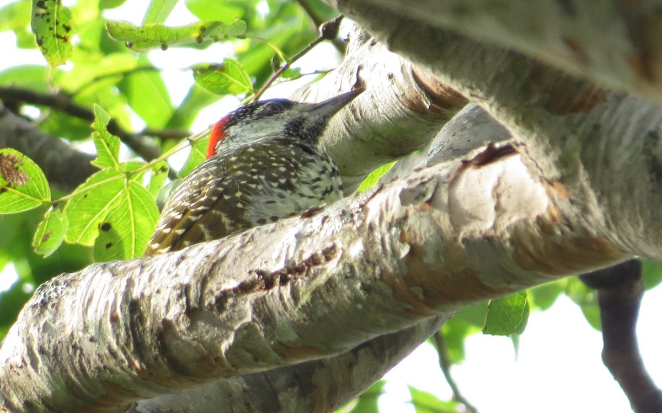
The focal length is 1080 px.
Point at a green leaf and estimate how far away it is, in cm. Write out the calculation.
Pixel: (173, 33)
Opposite edges: (111, 36), (245, 30)
Apparent span = √((245 − 111)² + (36 − 30)²) = 134 px
Real span ≈ 5.5 cm
Depth = focal length × real span ÷ apparent span = 1080 × 5.5 ÷ 134 = 44.3 cm
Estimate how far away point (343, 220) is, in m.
0.33
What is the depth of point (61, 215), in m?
0.46
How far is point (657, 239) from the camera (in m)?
0.28
